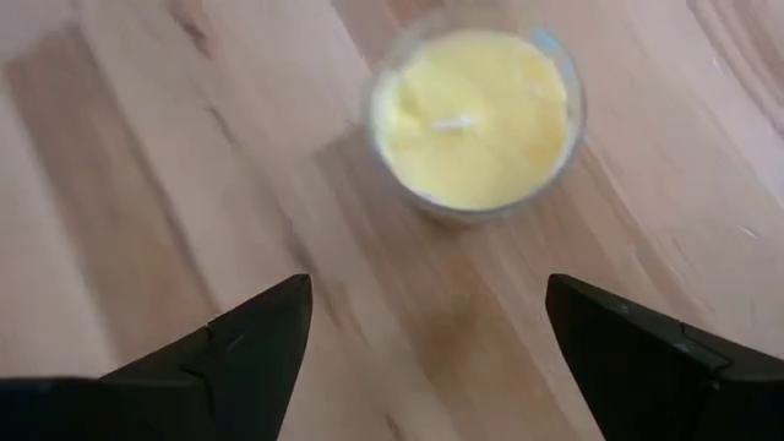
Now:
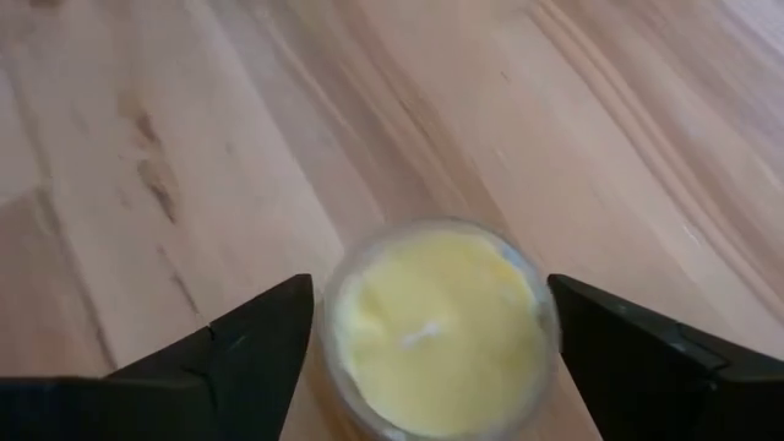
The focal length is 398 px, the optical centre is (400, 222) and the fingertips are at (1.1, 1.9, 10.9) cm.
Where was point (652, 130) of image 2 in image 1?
out of view
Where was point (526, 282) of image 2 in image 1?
[558, 76]
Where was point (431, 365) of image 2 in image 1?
[462, 153]
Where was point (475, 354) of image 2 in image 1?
[504, 144]
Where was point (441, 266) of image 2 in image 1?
[475, 65]
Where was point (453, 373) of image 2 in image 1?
[482, 159]
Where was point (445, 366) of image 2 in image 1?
[475, 154]
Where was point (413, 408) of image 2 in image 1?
[445, 188]
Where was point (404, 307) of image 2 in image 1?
[438, 102]
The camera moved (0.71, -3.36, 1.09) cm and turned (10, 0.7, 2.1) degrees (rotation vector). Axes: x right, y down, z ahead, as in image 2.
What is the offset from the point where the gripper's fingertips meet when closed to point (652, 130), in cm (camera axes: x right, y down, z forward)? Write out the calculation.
In image 1: out of view, so can't triangulate
Depth by eye ≈ 13.6 cm
Right of the camera = (x - centre x) · depth / focal length = (652 - 400) · 13.6 / 398 = 8.6 cm
Down from the camera = (y - centre y) · depth / focal length = (130 - 222) · 13.6 / 398 = -3.1 cm
Offset = (right, down, depth) - fingertips = (8.6, -3.1, 13.6) - (1.1, 1.9, 10.9) = (7.5, -5.0, 2.7) cm
Is that point where the fingertips would close? no
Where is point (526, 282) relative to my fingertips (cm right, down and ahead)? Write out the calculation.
In image 1: (558, 76)
Lens distortion: small
Without the rotation = (558, 76) rotated by (-10, -0.7, -2.1) degrees = (541, 146)
Parallax in y = 146 - 282 = -136 px
Pixels from centre = 146 - 222 = -76 px
Depth = (focal length · move down - pixels from centre · move ahead) / parallax = (398 · (-3.36) - (-76) · 1.09) / (-136) = (-1337.28 - (-82.84)) / (-136) = -1254.44 / (-136) = 9.2 cm
Right of the camera = (x - centre x) · depth / focal length = (526 - 400) · 9.2 / 398 = 2.9 cm
Down from the camera = (y - centre y) · depth / focal length = (282 - 222) · 9.2 / 398 = 1.4 cm
Offset = (right, down, depth) - fingertips = (2.9, 1.4, 9.2) - (1.1, 1.9, 10.9) = (1.8, -0.5, -1.7) cm
Is that point where the fingertips would close? yes
